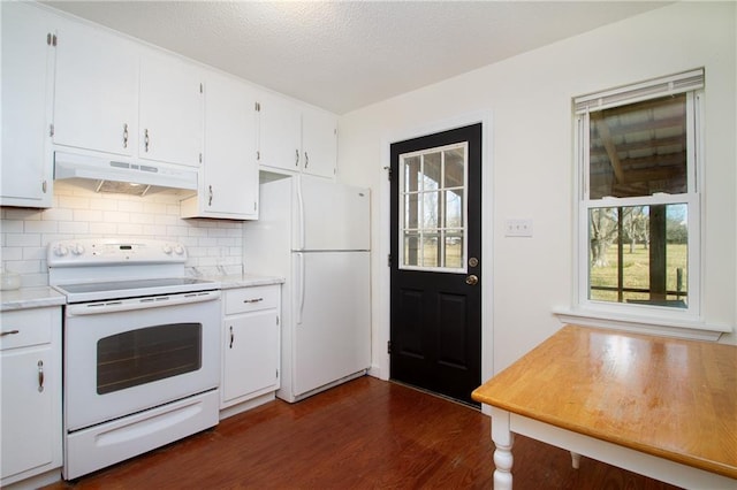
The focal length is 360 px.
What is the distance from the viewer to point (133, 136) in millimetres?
2221

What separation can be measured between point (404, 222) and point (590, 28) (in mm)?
1751

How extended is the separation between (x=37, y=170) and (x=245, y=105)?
1369 mm

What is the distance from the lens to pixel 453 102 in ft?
9.03

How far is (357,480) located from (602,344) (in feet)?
4.33

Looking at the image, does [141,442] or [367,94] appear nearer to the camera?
[141,442]

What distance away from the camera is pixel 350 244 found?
10.0 feet

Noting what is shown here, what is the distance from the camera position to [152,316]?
2.01 metres

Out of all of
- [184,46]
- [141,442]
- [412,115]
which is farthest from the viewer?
[412,115]

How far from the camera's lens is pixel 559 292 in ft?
7.36

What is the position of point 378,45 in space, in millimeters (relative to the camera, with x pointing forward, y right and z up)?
(2299, 63, 1281)

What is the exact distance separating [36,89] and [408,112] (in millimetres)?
2392

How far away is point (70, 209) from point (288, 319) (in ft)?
5.07

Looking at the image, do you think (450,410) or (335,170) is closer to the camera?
(450,410)

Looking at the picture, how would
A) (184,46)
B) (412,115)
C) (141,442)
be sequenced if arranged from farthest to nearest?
(412,115)
(184,46)
(141,442)

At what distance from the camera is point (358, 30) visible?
2.14 meters

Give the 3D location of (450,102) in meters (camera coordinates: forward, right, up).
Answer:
(2.76, 0.63, 1.10)

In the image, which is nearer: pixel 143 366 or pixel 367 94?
pixel 143 366

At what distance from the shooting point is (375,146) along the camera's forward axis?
10.6ft

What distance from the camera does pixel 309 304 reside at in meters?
2.73

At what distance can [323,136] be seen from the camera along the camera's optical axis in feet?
11.0

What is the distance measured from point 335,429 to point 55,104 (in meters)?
2.47

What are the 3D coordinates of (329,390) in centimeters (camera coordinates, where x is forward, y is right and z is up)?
(290, -31, -118)
